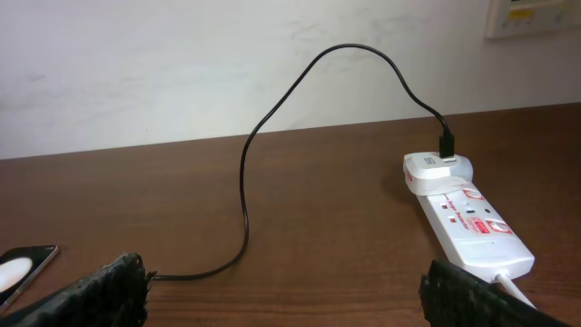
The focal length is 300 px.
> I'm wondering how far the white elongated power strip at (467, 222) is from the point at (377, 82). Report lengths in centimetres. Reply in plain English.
Around 35.2 centimeters.
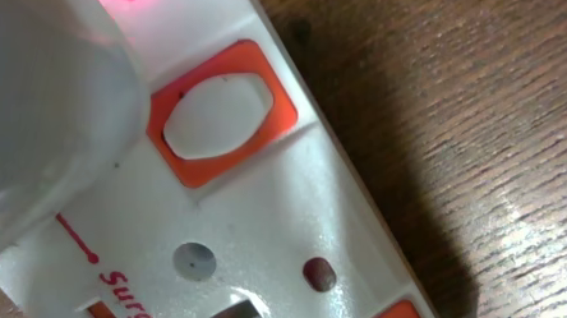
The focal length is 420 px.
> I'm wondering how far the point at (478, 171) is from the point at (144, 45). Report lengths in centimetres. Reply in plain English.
Around 7.0 centimeters.
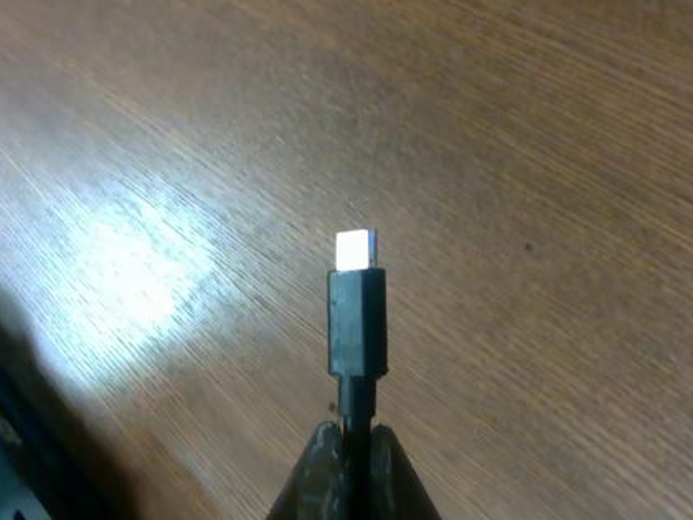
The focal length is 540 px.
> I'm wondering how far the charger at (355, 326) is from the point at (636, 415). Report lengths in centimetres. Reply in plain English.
Around 11.3 centimeters.
